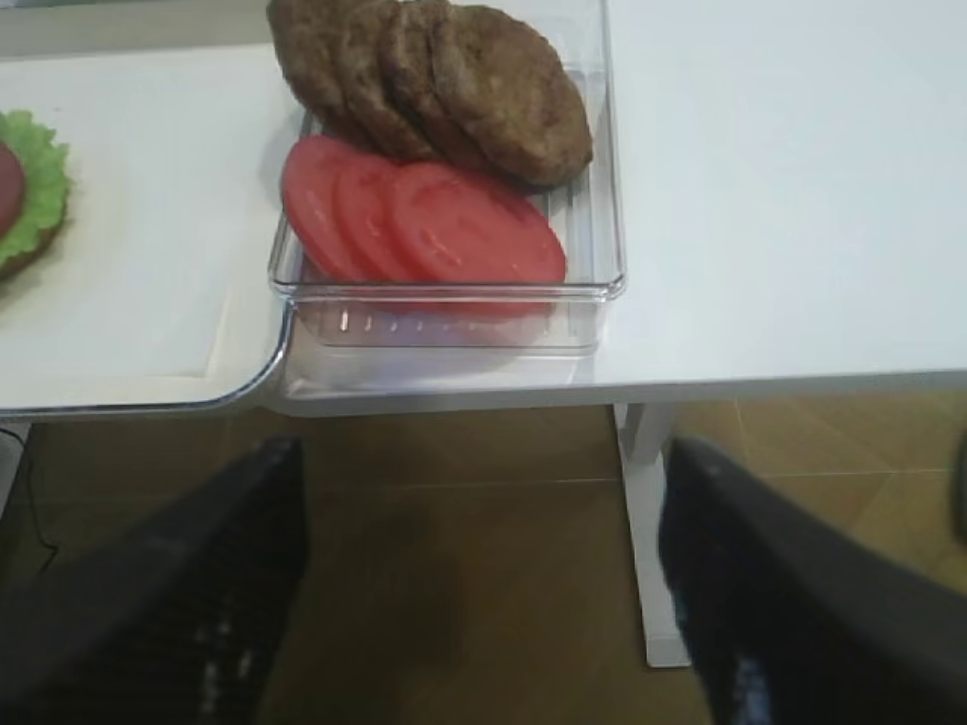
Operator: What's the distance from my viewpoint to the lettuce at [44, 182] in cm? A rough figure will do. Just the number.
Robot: 34
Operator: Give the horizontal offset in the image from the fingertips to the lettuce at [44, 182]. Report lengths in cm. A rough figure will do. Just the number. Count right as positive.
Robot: -20
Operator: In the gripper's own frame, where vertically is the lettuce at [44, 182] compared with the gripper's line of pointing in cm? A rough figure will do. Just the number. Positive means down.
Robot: -1
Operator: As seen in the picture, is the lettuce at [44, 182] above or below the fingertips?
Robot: above
